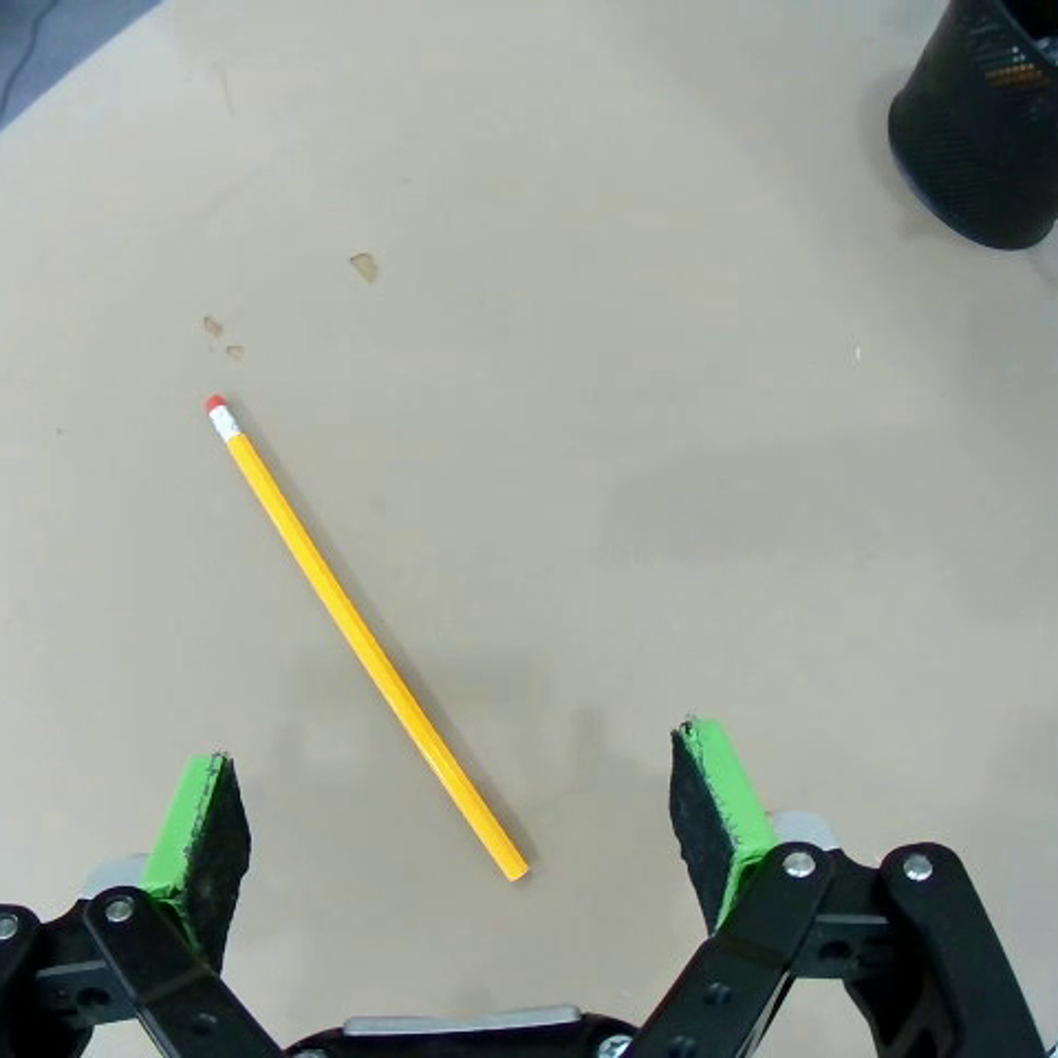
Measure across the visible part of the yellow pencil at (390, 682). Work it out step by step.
Physical span ≈ 18.5 cm
Edge pixels: (208, 403), (519, 879)
Span in the image = √((519 - 208)² + (879 - 403)²) = 569 px
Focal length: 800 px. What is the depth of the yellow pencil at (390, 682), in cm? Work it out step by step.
Depth = focal length × physical span / span in the image = 800 × 18.5 / 569 = 26.0 cm
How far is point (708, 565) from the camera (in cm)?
23.6
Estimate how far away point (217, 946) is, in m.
0.115
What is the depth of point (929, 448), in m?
0.227
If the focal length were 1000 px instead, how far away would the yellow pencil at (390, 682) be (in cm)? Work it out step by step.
Depth = focal length × physical span / span in the image = 1000 × 18.5 / 569 = 32.5 cm
